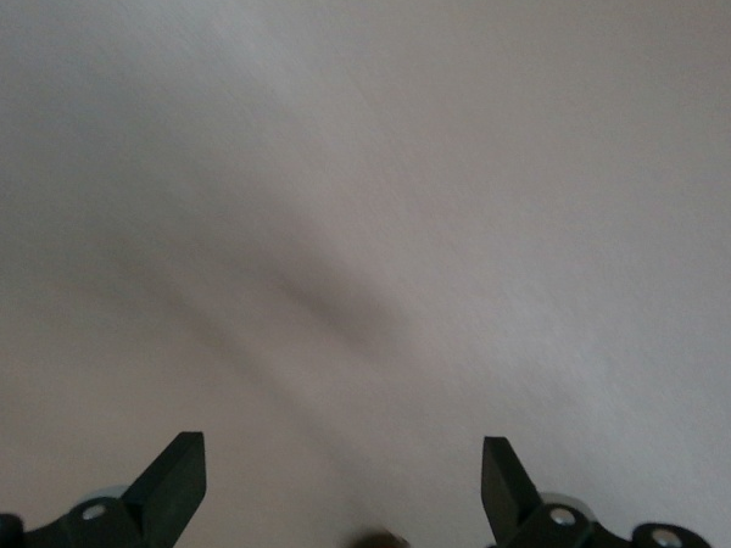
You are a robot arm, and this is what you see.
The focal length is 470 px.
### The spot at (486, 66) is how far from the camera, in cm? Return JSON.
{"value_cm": 21.8}

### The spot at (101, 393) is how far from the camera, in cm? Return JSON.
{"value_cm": 23.5}

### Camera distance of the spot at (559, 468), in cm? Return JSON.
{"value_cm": 24.1}

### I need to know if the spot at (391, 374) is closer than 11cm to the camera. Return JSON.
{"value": false}

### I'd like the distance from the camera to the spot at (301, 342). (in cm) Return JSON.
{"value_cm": 23.2}

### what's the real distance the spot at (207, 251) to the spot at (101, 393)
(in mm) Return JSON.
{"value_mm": 90}

